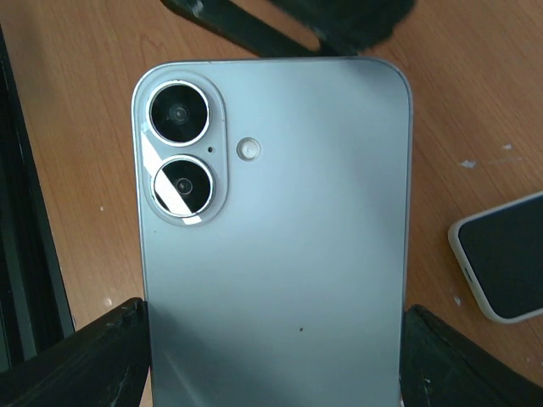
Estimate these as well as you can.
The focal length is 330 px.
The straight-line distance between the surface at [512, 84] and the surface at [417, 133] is 103 mm.
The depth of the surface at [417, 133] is 275 mm.
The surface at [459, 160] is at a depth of 267 mm.
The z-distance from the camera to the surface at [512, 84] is 289 mm.
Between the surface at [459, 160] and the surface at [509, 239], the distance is 71 mm.
